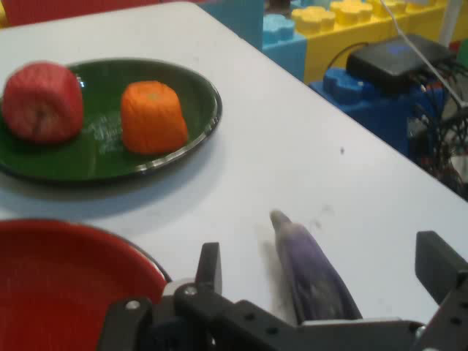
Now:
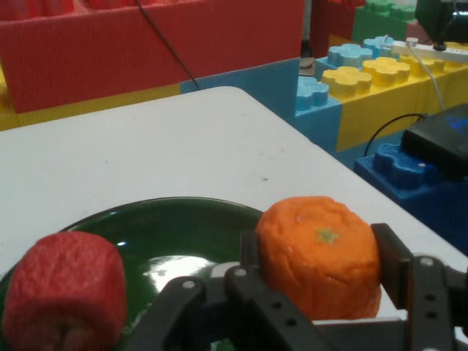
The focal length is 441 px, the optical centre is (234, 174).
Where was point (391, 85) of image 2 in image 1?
[354, 24]
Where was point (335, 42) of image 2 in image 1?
out of view
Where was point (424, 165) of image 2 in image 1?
[362, 84]
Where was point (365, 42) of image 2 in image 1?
out of view
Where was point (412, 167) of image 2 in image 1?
[352, 85]
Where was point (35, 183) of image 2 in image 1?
[25, 60]
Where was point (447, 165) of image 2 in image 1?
[381, 83]
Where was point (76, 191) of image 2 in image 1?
hidden
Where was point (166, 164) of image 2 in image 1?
[124, 50]
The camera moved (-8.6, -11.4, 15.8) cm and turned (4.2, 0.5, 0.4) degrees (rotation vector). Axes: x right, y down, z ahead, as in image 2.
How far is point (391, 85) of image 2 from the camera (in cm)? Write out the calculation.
Match in image 1: (354, 24)
Lens distortion: small
Corrected for the turn = (354, 24) rotated by (-4.2, -0.5, -0.4) degrees = (346, 59)
Disparity in x = 346 - 391 = -45 px
Pixels from centre = 346 - 234 = 112 px
Depth = (focal length * move right - pixels from centre * move ahead) / disparity = (441 * (-8.6) - 112 * 15.8) / (-45) = (-3792.6 - 1769.6) / (-45) = -5562.2 / (-45) = 123.6 cm
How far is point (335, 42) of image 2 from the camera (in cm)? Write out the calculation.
Match in image 1: out of view, so can't triangulate
Depth by eye: about 224.6 cm
